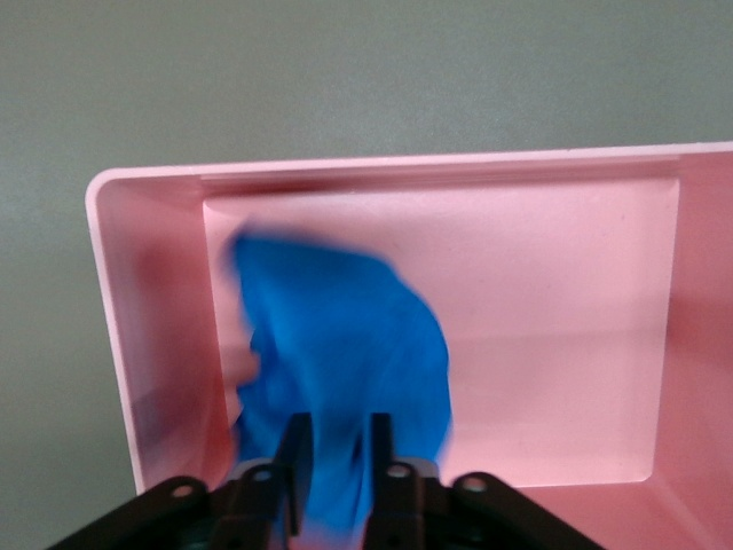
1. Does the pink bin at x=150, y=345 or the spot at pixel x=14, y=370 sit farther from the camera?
The spot at pixel x=14, y=370
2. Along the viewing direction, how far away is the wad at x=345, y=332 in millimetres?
197 millimetres
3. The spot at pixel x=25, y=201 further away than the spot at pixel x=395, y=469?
Yes
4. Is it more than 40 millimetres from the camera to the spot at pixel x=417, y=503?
Yes
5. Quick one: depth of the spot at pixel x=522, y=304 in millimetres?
291 millimetres
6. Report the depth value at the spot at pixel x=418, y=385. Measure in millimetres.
205 millimetres
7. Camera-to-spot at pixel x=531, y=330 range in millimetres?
295 millimetres
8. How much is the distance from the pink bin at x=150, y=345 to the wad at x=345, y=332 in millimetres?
102 millimetres
